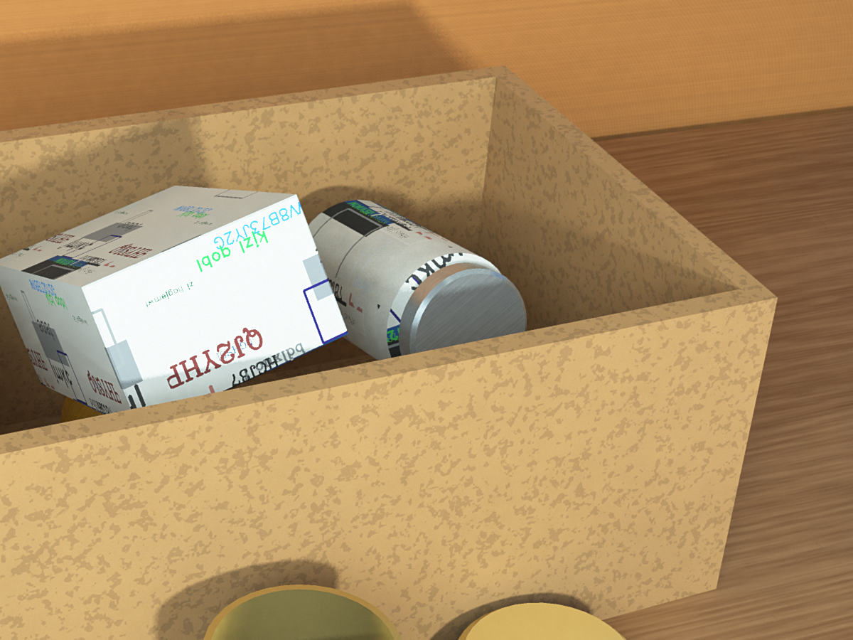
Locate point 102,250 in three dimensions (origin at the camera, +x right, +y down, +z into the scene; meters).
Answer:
(-0.143, -0.031, 0.852)

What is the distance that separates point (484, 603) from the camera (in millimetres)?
891

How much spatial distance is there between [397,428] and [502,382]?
50 millimetres

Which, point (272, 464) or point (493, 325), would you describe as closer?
point (272, 464)

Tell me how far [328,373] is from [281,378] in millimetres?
298

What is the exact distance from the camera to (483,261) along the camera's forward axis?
0.926 metres

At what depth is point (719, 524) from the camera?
0.939 m

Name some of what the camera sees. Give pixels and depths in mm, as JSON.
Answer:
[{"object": "jar", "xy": [409, 284], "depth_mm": 909}]

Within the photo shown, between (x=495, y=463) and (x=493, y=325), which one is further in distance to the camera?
(x=493, y=325)

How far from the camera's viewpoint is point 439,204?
1081mm

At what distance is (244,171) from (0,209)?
0.426 ft

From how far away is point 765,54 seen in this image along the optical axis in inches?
56.20

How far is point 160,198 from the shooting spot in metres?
0.945

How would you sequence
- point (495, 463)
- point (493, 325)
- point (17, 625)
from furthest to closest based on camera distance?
point (493, 325)
point (495, 463)
point (17, 625)

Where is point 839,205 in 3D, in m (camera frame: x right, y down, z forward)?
(0.285, -0.079, 1.333)

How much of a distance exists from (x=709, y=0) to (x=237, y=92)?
355 millimetres

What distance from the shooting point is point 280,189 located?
3.370 feet

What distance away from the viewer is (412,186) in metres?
1.066
